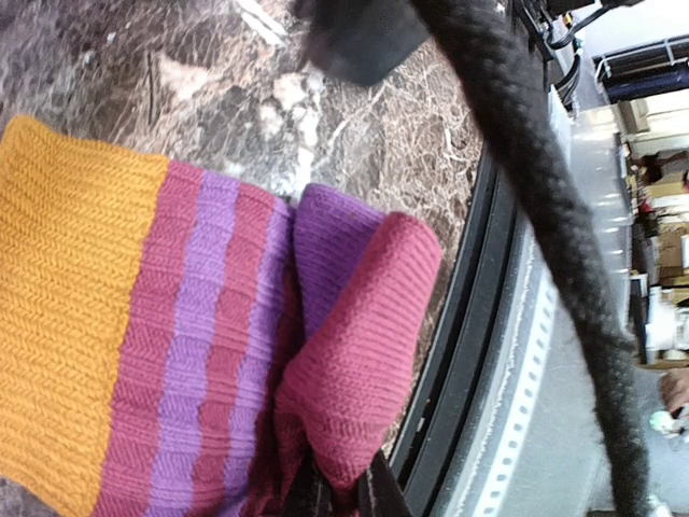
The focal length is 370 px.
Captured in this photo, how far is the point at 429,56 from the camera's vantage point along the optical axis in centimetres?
15.6

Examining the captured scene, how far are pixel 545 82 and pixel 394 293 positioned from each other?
0.309 metres

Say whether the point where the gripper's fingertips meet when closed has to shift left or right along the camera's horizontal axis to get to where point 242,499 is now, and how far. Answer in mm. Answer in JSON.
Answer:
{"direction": "left", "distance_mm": 25}

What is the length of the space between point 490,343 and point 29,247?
0.613ft

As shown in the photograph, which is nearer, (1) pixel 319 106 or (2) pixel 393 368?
(2) pixel 393 368

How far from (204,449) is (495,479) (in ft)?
0.598

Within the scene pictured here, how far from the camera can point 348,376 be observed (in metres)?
0.072

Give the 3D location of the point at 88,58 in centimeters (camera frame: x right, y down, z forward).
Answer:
(-6.3, -5.1, 7.0)

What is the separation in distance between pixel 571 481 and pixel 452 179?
1.195ft

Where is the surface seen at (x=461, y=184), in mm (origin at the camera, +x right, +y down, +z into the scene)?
(58, -35, 162)

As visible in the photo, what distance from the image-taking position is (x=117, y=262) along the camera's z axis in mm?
66

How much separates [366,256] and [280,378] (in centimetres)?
3.7

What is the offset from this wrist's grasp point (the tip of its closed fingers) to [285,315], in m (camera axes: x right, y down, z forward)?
(-0.015, -0.038, 0.000)

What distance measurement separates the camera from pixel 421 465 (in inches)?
5.42

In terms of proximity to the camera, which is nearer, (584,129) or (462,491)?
(462,491)

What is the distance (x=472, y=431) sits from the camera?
0.524ft

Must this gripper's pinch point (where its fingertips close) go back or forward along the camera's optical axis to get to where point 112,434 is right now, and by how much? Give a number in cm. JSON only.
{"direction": "back", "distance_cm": 3.3}

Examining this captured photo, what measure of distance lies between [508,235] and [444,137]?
2.88 inches

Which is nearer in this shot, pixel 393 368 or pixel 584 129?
pixel 393 368

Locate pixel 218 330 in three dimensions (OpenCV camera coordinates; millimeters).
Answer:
(-25, 15, 76)

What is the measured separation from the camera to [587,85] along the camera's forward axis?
16.22 inches

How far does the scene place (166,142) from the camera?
8.4 cm

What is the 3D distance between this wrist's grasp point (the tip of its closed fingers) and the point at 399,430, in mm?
48

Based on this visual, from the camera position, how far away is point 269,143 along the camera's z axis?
0.102 meters

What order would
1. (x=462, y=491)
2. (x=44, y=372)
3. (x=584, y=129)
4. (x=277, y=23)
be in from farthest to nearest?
(x=584, y=129) > (x=462, y=491) > (x=277, y=23) > (x=44, y=372)

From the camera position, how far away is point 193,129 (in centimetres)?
8.8

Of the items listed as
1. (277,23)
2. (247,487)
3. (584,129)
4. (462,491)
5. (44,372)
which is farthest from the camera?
(584,129)
